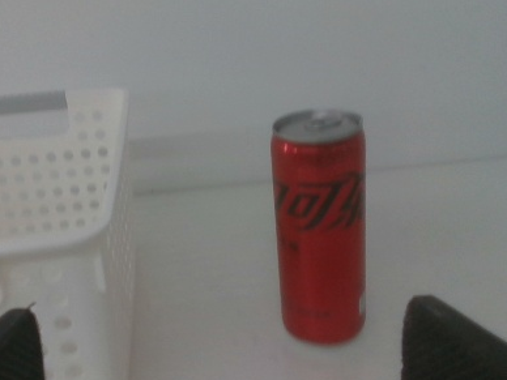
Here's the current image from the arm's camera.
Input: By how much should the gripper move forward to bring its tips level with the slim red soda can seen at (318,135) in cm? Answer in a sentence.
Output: Along where the gripper points, the separation between its tips and the slim red soda can is 20.6 centimetres.
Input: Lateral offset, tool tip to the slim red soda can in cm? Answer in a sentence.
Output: Compared with the fingertips, the slim red soda can sits off to the side by 5.7 centimetres right.
